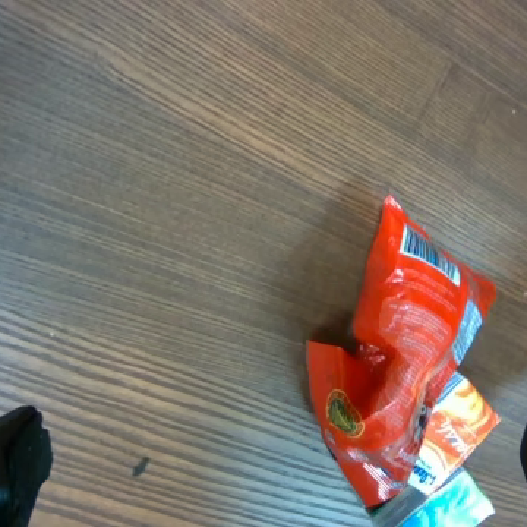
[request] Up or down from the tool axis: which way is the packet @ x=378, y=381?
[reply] down
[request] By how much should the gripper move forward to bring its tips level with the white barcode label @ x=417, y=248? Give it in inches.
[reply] 6.2
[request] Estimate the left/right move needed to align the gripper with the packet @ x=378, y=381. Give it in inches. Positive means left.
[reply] -1.9
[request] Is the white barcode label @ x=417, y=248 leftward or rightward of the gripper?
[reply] right
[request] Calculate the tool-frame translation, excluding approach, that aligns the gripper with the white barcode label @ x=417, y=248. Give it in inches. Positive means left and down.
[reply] -2.7, 1.2
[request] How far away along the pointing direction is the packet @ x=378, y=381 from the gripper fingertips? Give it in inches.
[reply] 4.9
